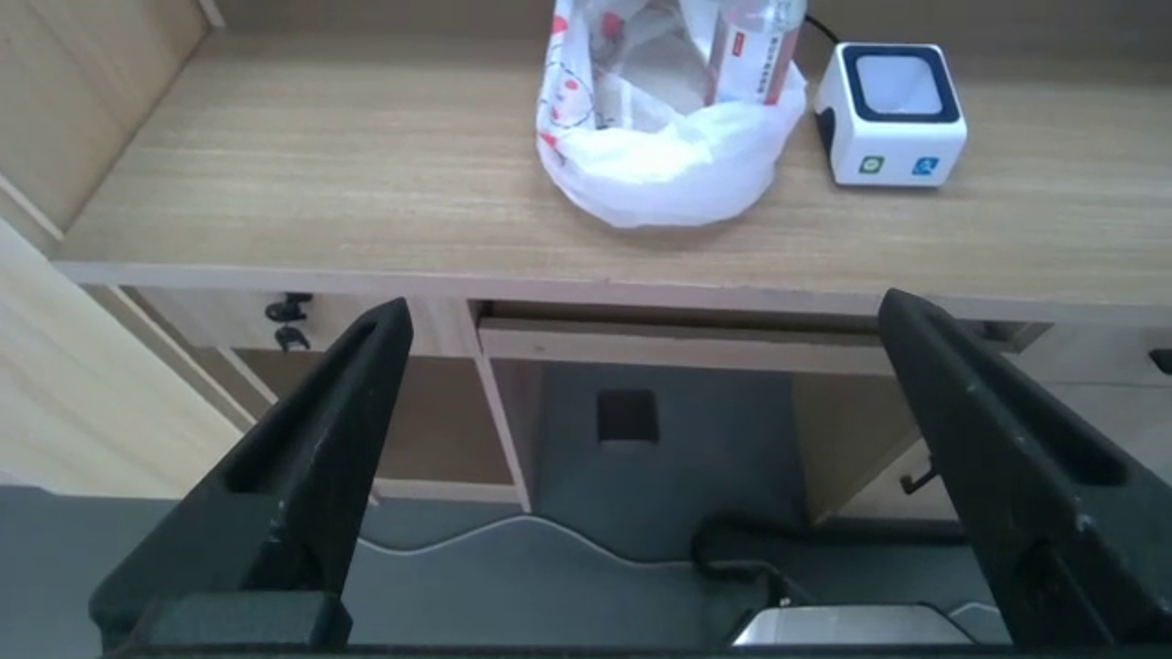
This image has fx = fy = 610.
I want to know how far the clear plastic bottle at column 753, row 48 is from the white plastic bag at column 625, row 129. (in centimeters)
10.1
